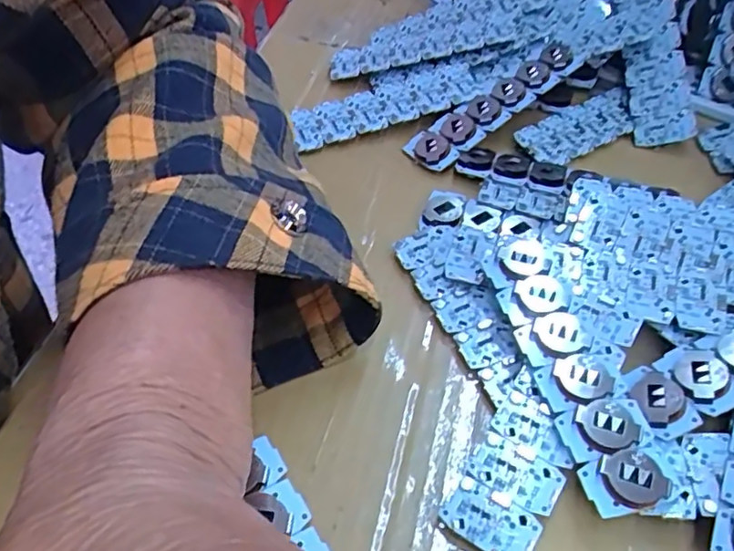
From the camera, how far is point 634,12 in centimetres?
35.2

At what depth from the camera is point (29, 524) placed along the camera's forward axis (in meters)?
0.115

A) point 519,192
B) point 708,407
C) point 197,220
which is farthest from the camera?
point 519,192

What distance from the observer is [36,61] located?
227 millimetres

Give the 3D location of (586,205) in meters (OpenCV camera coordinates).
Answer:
(0.098, -0.031, 0.277)

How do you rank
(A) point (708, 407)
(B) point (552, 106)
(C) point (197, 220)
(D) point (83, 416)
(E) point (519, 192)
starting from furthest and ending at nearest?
(B) point (552, 106) → (E) point (519, 192) → (A) point (708, 407) → (C) point (197, 220) → (D) point (83, 416)

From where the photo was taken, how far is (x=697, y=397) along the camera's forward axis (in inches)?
8.50

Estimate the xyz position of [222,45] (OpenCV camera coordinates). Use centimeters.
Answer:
(-5.8, -9.3, 25.0)

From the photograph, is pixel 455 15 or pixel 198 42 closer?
pixel 198 42

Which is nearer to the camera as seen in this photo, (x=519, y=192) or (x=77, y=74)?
(x=77, y=74)

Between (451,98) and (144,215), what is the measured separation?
207 mm

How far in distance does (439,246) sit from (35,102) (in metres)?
0.171

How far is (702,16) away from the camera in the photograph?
0.368 m

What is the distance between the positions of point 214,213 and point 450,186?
150mm

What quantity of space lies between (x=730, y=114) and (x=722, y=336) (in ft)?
0.606

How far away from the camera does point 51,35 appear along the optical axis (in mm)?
221

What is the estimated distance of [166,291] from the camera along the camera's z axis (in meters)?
0.168

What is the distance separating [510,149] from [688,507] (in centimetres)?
19.1

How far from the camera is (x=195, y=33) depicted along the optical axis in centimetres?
24.5

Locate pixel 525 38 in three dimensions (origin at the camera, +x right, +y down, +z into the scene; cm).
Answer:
(9.2, -13.7, 36.1)

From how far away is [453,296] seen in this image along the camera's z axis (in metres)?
0.259

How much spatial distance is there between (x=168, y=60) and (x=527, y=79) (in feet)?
0.630
